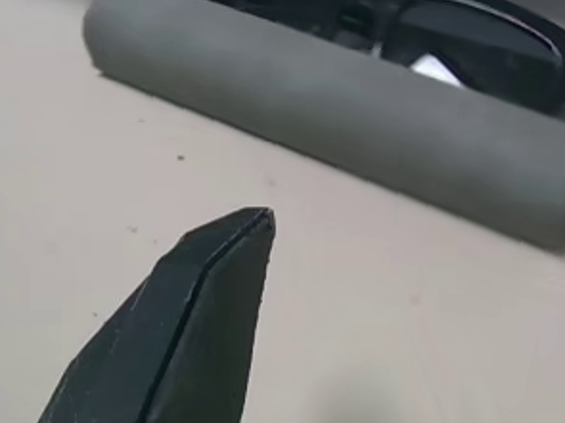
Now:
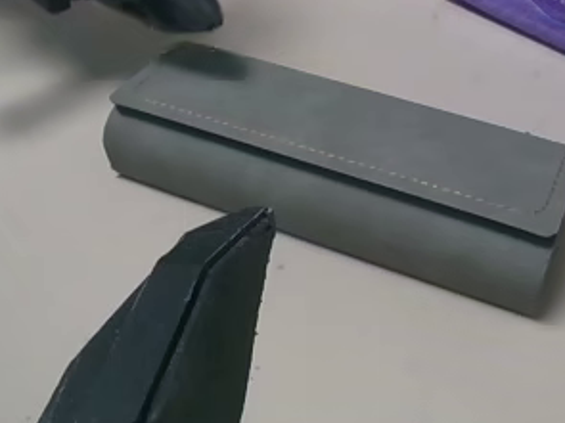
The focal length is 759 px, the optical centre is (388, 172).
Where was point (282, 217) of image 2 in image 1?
[275, 128]
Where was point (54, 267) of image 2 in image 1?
[20, 169]
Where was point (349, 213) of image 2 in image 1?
[349, 125]
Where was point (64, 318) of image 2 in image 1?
[24, 225]
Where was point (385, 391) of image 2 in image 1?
[376, 325]
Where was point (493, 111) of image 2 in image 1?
hidden
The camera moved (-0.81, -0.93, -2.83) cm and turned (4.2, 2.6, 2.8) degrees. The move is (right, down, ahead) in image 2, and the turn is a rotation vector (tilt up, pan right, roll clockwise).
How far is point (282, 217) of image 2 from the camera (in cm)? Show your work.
Match in image 1: (275, 128)
Lens distortion: small
With the camera's turn undone = (275, 128) rotated by (-4.2, -2.6, -2.8) degrees = (239, 190)
Parallax in x = 239 − 282 = -43 px
Pixels from centre = 239 − 388 = -149 px
Depth = (focal length × move right − pixels from centre × move ahead) ÷ parallax = (759 × (-0.81) − (-149) × (-2.83)) ÷ (-43) = (-614.79 − 421.67) ÷ (-43) = -1036.46 ÷ (-43) = 24.1 cm
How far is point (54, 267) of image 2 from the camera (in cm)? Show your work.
Match in image 1: (20, 169)
Lens distortion: small
With the camera's turn undone = (20, 169) rotated by (-4.2, -2.6, -2.8) degrees = (-23, 245)
Parallax in x = -23 − 54 = -77 px
Pixels from centre = -23 − 388 = -411 px
Depth = (focal length × move right − pixels from centre × move ahead) ÷ parallax = (759 × (-0.81) − (-411) × (-2.83)) ÷ (-77) = (-614.79 − 1163.13) ÷ (-77) = -1777.92 ÷ (-77) = 23.1 cm
